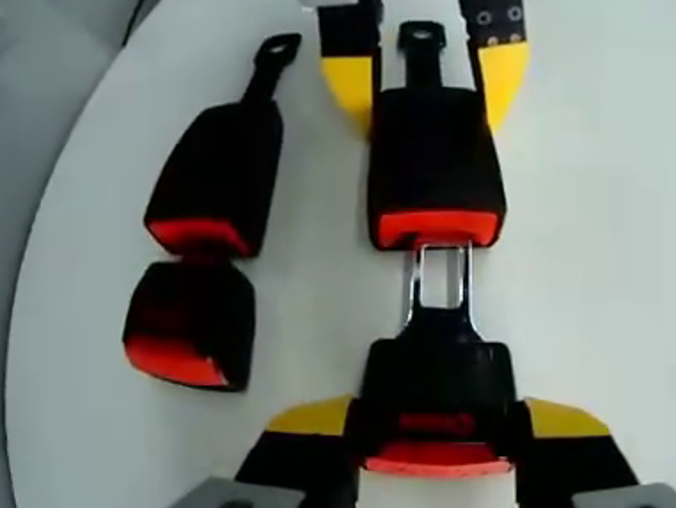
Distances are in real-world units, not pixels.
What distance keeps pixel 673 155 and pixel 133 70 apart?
15.56 inches

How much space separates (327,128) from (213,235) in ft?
0.266

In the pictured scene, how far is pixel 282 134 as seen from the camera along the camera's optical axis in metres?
0.181

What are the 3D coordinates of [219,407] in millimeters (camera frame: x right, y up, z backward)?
(-52, -63, -142)

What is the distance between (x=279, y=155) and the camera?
0.174 meters

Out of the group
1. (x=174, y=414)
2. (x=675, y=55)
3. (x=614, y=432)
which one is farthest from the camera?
(x=675, y=55)

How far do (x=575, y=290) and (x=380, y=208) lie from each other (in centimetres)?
8.6

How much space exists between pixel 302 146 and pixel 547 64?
0.153 m

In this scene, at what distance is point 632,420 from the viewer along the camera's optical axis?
0.104 metres

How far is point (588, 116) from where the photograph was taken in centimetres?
16.0

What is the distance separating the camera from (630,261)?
0.420 ft

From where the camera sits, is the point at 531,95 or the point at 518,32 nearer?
the point at 518,32

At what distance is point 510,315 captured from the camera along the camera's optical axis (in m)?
0.133

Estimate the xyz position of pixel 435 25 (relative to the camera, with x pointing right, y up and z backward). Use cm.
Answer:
(5.5, 14.4, -19.9)

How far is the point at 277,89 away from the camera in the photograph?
20.5cm

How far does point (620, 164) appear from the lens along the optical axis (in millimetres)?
146

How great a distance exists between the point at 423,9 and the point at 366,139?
12.7 cm

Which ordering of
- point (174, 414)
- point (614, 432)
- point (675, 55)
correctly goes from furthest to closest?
point (675, 55), point (174, 414), point (614, 432)

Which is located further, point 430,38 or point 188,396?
point 430,38

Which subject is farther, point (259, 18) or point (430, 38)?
point (259, 18)

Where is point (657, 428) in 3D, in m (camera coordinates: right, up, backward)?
(0.124, -0.076, -0.099)

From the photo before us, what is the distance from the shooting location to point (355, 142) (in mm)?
178

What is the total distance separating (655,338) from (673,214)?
68 millimetres
